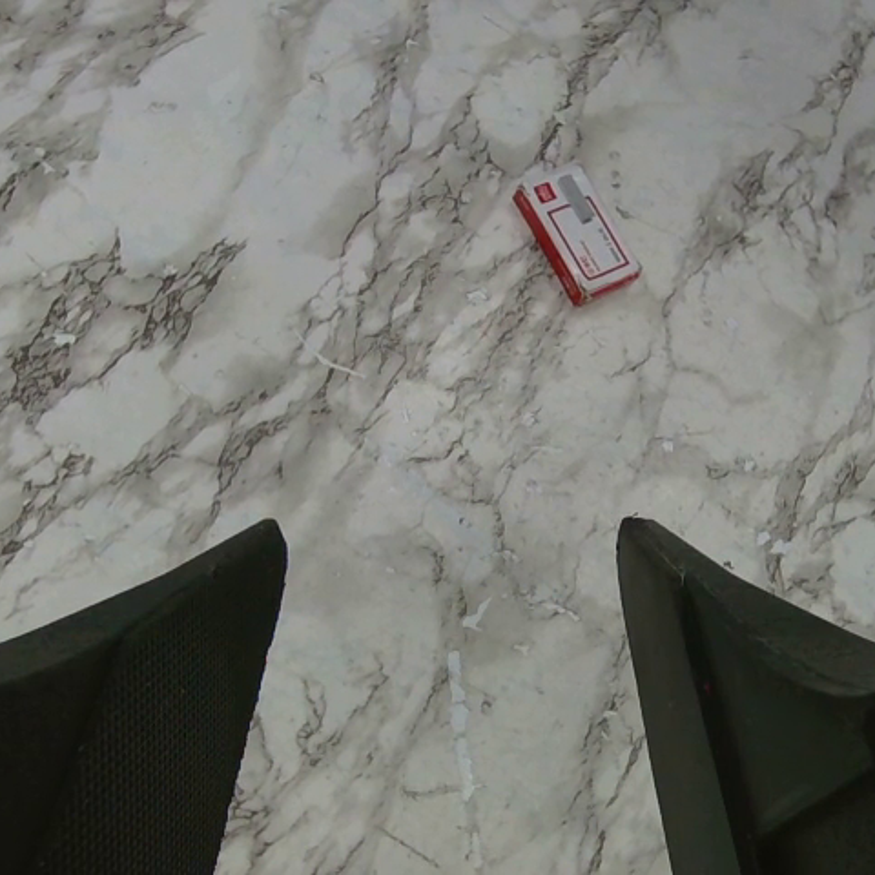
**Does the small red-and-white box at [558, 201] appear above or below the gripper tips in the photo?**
above

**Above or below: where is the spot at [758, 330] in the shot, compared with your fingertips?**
above

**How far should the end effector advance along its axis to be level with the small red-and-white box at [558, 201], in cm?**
around 25.1 centimetres

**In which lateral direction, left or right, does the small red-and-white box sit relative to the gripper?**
right

